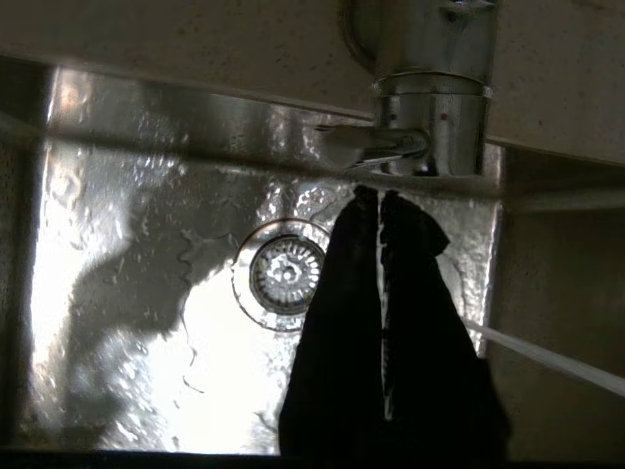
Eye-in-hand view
1. what's the real distance the spot at pixel (x=230, y=20) to the spot at pixel (x=583, y=378)
15.8 in
2. What is the distance between the camera and the spot at pixel (x=547, y=88)?
9.7 in
3. What's the distance from my viewpoint to the spot at pixel (x=319, y=73)?
8.6 in
4. Of the two, the spot at pixel (x=583, y=378) and the spot at pixel (x=270, y=408), which one is farther back?
the spot at pixel (x=270, y=408)
5. The spot at pixel (x=319, y=73) from the spot at pixel (x=234, y=248), distance?
9.6 in
6. Does the spot at pixel (x=234, y=248) sit beyond the 7.5 in mark from the camera? (yes/no)
yes
7. Looking at this photo, what's the depth of the spot at pixel (x=230, y=20)?
8.2 in
8. Camera-to-spot at pixel (x=291, y=290) range?
17.4 in
